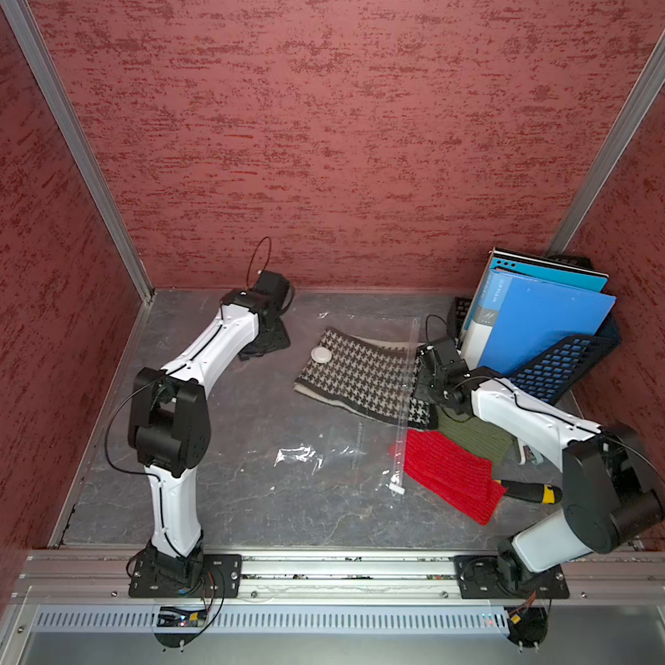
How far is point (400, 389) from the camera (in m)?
0.969
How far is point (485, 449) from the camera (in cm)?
90.4
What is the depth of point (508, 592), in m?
0.726
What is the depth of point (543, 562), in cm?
60.7
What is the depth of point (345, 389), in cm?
98.9
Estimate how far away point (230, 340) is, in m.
0.605
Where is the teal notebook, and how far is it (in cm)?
(521, 262), 87.8 cm
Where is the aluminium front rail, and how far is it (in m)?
(271, 577), 0.765 m
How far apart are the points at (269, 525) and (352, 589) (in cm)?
19.7
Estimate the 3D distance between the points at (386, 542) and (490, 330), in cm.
50.5
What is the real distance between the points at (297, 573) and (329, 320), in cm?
63.7
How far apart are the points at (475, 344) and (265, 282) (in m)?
0.510
